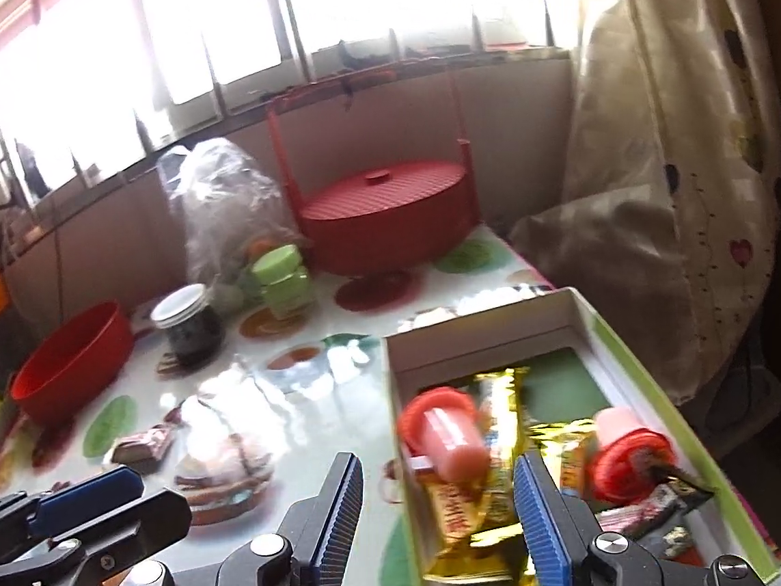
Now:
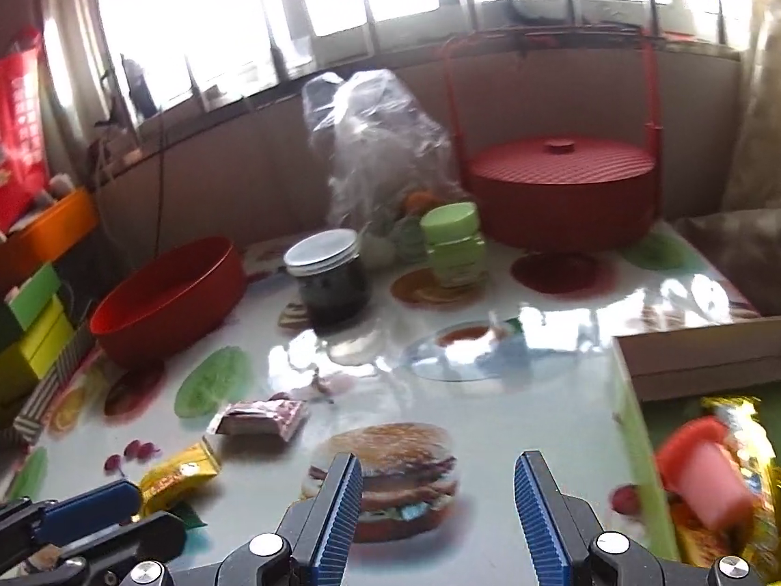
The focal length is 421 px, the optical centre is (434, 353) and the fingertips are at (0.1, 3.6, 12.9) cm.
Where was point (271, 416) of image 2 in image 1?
[145, 442]
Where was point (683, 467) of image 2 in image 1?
[422, 432]
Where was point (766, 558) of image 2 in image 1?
[502, 501]
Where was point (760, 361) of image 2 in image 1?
[545, 334]
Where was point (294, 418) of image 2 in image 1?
[163, 442]
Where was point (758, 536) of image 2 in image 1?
[492, 482]
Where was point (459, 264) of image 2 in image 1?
[287, 298]
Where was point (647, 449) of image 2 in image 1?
[396, 424]
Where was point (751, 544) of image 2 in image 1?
[486, 490]
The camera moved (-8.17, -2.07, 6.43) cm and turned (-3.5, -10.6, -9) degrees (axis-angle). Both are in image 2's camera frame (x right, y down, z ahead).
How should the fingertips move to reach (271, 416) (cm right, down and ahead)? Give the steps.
In image 1: (145, 442)
Lens distortion: too large to triangulate
Depth ≈ 26.3 cm
Right of the camera ≈ -10.8 cm
Down from the camera ≈ 4.2 cm
From the fingertips = (right, down, depth) - fingertips = (-10.8, 4.2, 26.3) - (0.1, 3.6, 12.9) = (-10.9, 0.6, 13.4) cm
Between the fingers? no
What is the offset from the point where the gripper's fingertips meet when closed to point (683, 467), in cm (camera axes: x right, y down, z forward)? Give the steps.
In image 1: (422, 432)
Lens distortion: too large to triangulate
Depth ≈ 15.8 cm
Right of the camera ≈ 11.0 cm
Down from the camera ≈ 5.0 cm
From the fingertips = (right, down, depth) - fingertips = (11.0, 5.0, 15.8) - (0.1, 3.6, 12.9) = (10.9, 1.4, 2.9) cm
Between the fingers? no
